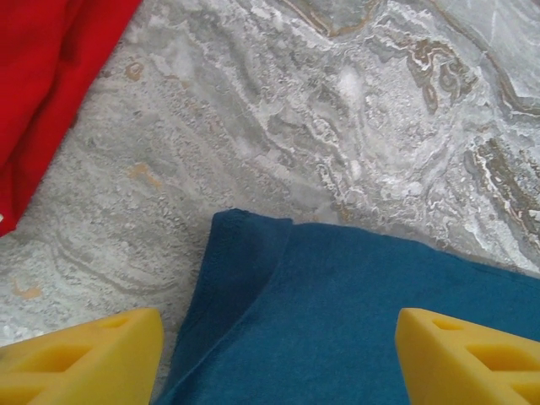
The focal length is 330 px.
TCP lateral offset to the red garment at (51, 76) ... Left by 84mm
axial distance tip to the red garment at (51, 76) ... 59mm
